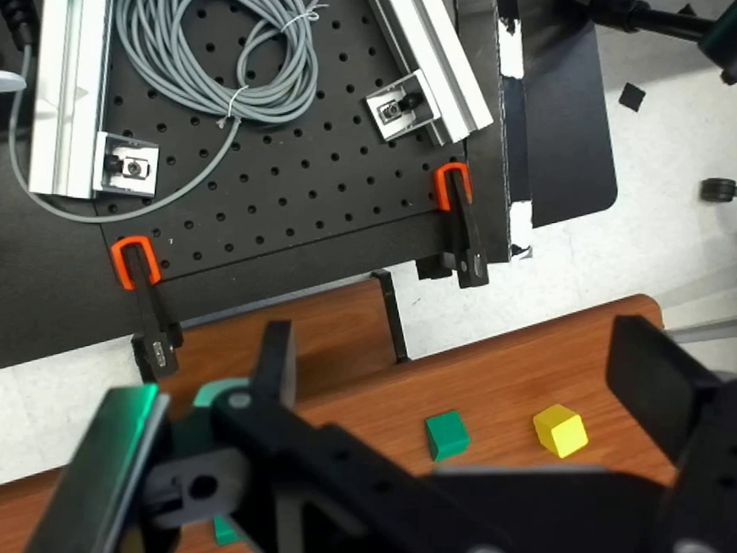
Find out if the yellow cube @ (561, 431) is farther than 47 in from the camera
A: No B: Yes

A

In terms of depth, which comes first from the camera: the spot at (649, 442) or the spot at (186, 489)?
A: the spot at (649, 442) B: the spot at (186, 489)

B

I want to know how far the spot at (310, 228) is from the camera.
A: 34.3 in B: 9.5 in C: 65.1 in D: 18.1 in

D

Based on this photo, what's the distance between the spot at (649, 442) and the yellow cube @ (561, 431)?
A: 2.4 in B: 5.1 in

B

Along the viewing direction, how far away is the spot at (435, 263)?
A: 20.1 in B: 40.5 in C: 81.8 in D: 165.0 in

A

Let me know the depth of the spot at (13, 258).
A: 31.1 in B: 16.4 in C: 58.8 in

B

Say how far the spot at (186, 489) is from the spot at (310, 228).
A: 7.8 in B: 14.1 in C: 2.4 in D: 4.3 in

B

